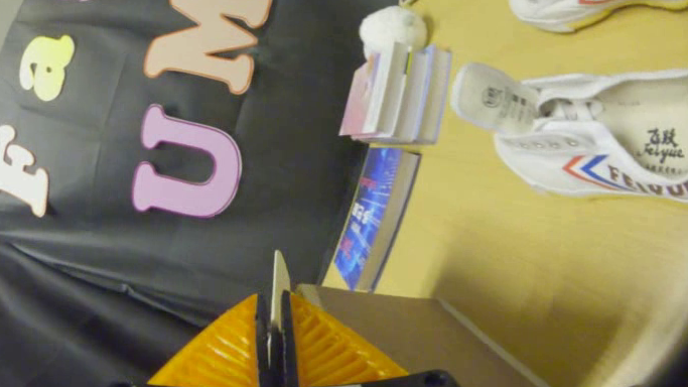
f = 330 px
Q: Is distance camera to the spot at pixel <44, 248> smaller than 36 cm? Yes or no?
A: No
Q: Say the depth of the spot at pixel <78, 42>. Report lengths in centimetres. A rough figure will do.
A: I'd estimate 68 cm.
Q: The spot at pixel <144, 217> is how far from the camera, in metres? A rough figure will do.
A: 0.84 m from the camera.
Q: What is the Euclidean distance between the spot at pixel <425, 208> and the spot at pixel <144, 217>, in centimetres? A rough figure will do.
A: roughly 79 cm
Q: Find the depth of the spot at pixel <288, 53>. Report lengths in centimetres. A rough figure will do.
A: Somewhere near 82 cm.
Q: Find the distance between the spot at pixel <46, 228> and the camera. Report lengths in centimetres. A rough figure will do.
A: Roughly 79 cm.
